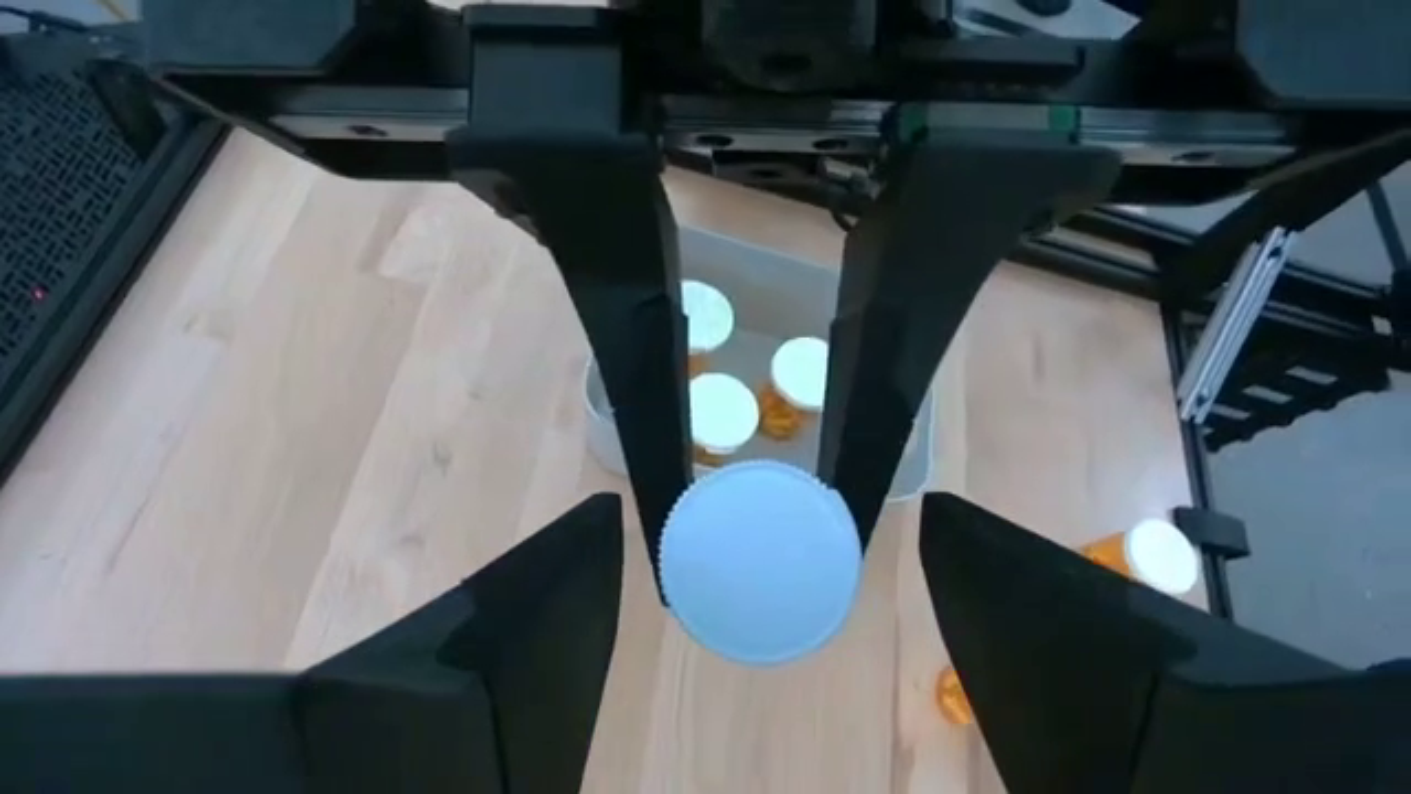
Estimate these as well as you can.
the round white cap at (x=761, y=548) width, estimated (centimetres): 3
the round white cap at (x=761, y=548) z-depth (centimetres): 10
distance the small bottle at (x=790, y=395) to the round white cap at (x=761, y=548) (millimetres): 314
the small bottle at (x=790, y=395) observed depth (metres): 0.41
